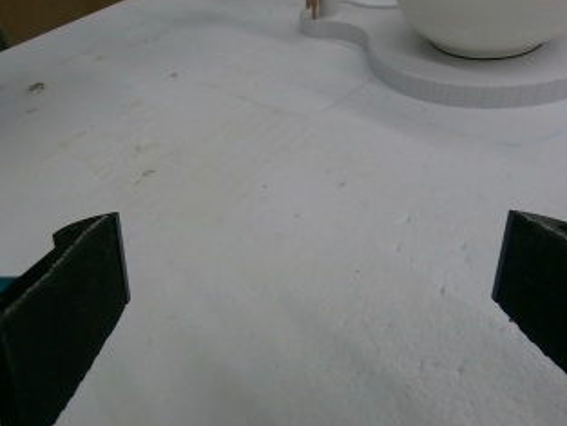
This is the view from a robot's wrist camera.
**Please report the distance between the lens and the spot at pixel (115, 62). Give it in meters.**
0.407 meters

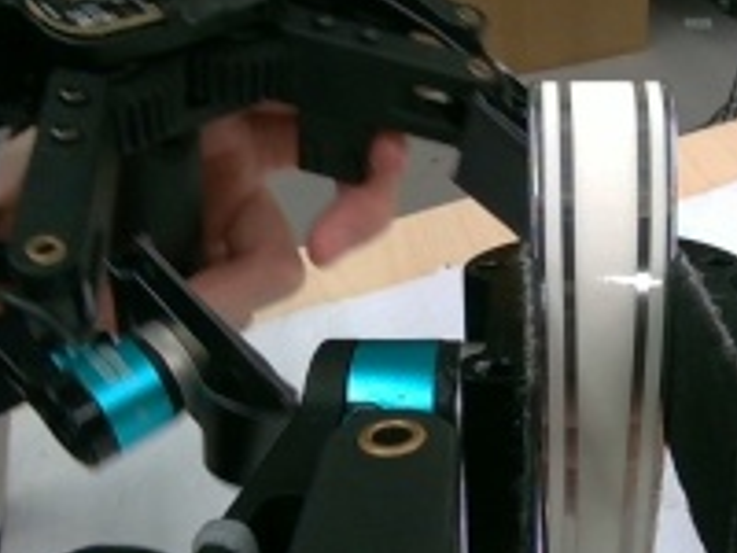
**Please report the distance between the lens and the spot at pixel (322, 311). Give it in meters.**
0.471 meters

